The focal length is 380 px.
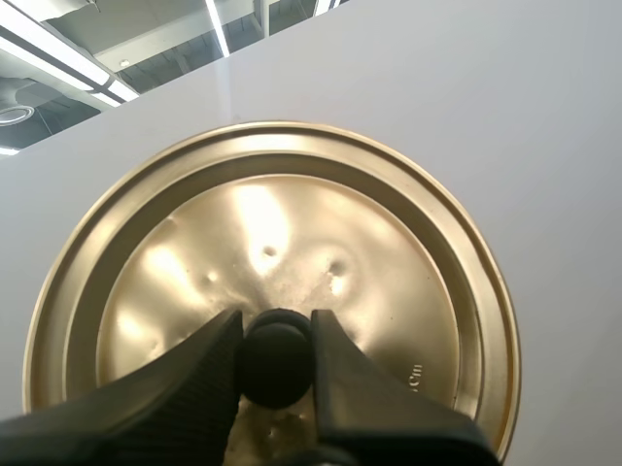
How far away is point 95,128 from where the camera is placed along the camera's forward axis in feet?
1.149

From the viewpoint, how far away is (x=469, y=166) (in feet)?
1.262

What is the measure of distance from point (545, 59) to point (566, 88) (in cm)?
3.7

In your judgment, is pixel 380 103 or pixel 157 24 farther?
pixel 157 24

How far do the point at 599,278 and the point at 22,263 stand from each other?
594 mm

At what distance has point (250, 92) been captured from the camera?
364mm

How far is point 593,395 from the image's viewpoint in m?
0.451

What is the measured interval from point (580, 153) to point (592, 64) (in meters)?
0.092

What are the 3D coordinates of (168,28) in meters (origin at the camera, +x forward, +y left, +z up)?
(1.320, 0.526, 0.719)

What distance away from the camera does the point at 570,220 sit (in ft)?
1.344

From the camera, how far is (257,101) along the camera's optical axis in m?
0.365

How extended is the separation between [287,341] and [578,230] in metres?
0.422

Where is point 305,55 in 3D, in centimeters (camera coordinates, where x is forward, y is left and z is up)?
(37.2, 1.2, 17.4)

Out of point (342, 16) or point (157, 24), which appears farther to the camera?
point (157, 24)

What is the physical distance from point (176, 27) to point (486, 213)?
135.0 centimetres

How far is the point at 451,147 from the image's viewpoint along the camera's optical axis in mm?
381

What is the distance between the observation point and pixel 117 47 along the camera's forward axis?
4.274 feet

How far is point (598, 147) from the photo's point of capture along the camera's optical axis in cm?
40.0

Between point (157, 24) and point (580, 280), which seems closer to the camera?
point (580, 280)

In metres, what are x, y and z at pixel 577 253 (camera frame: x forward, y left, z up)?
(0.418, -0.291, -0.025)

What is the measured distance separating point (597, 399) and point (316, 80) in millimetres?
496
